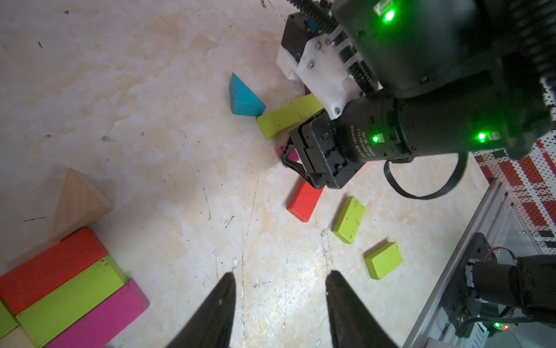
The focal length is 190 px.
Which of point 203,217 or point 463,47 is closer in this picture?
point 463,47

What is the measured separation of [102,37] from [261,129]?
0.683 feet

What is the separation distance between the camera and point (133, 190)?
20.5cm

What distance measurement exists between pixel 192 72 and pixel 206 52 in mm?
39

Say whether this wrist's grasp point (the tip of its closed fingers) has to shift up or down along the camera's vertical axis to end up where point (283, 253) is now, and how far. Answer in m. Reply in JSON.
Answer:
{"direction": "down", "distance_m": 0.047}

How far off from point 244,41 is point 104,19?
0.170 meters

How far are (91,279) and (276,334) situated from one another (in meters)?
0.191

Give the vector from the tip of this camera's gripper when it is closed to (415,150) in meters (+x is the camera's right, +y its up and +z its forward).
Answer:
(0.090, 0.064, 0.036)

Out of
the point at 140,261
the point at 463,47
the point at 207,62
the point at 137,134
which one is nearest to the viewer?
the point at 463,47

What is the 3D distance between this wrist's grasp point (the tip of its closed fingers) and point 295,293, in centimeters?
17.8

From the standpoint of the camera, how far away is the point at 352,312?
0.226 feet

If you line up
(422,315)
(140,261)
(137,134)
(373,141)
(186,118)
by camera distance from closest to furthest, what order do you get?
(373,141), (140,261), (137,134), (186,118), (422,315)

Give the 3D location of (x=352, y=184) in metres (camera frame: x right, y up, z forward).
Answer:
(0.117, -0.020, 0.321)

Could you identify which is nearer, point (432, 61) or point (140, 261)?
point (432, 61)

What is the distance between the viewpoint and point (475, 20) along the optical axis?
0.075 m

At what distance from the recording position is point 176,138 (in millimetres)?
233

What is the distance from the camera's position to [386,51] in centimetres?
8.9

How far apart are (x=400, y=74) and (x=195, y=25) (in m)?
0.298

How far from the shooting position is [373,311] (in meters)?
0.283

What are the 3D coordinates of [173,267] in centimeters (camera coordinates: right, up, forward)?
(-11.3, -9.3, 20.3)

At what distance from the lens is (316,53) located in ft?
0.581

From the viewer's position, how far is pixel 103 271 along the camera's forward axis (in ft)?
0.560

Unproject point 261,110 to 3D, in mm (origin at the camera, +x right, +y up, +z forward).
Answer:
(-27, 79, 267)

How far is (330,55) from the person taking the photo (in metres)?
0.175

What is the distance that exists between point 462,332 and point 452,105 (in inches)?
15.63

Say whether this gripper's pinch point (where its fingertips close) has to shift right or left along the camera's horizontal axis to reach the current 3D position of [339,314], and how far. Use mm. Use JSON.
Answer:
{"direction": "right", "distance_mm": 23}

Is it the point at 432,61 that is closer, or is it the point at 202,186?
the point at 432,61
